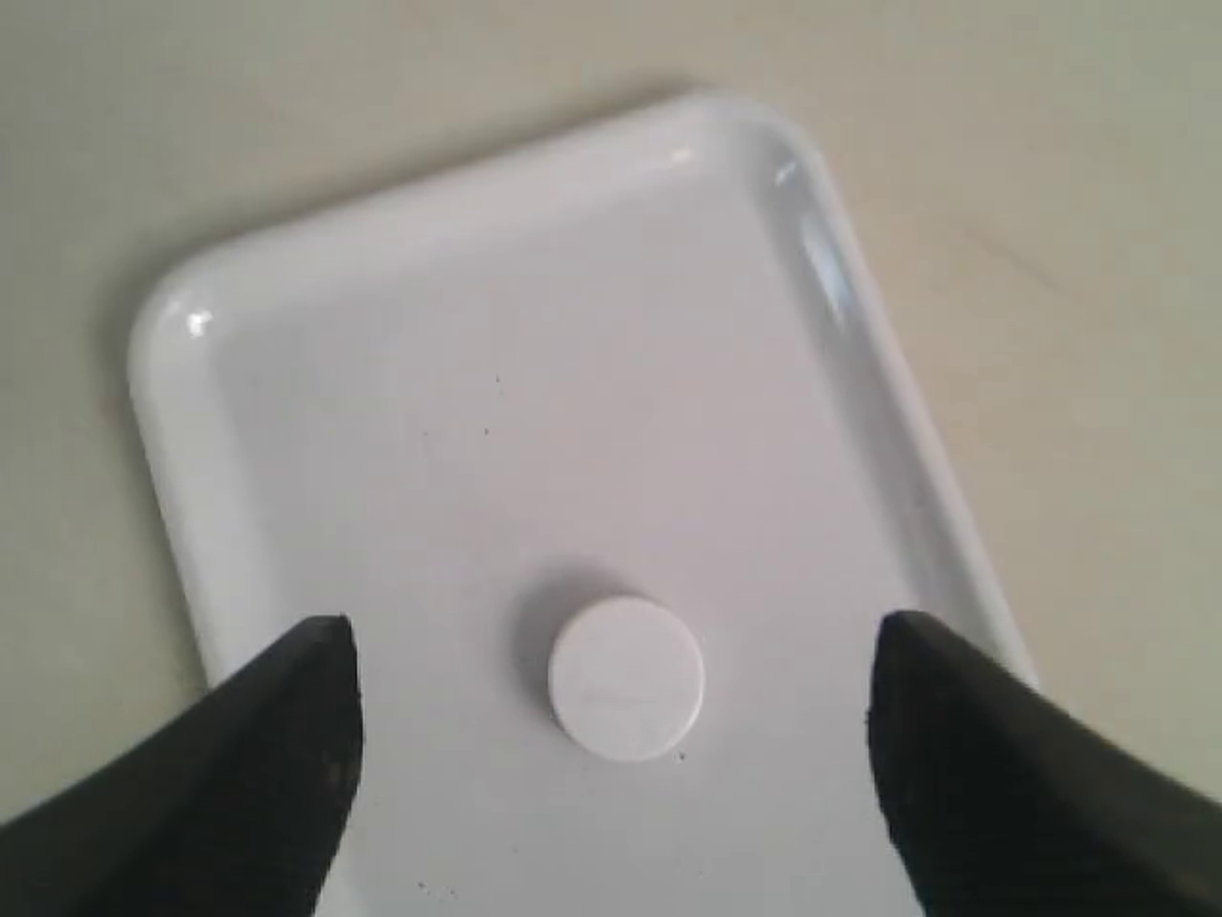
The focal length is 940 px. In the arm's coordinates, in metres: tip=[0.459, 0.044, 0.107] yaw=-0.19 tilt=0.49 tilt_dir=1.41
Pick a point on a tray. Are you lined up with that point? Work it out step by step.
Tray: at (468, 405)
Where the gripper would land: (611, 616)
Error right in the picture ≈ -0.040 m
Error up in the picture ≈ 0.056 m
Picture right, in the arm's axes = (cos(yaw), sin(yaw)) = (cos(-0.19), sin(-0.19)) = (0.982, -0.189)
Picture up, in the arm's axes = (-sin(yaw), cos(yaw)) = (0.189, 0.982)
Move = error right × picture right + error up × picture up = -0.040 × (0.982, -0.189) + 0.056 × (0.189, 0.982) = (-0.029, 0.063) m
Target = tip + move = (0.459, 0.044) + (-0.029, 0.063) = (0.430, 0.107) m
Length of the move = √((-0.029)² + 0.063²) = 0.069 m
Lined up (within 0.02 m)? 0.069 ≥ 0.02, so no
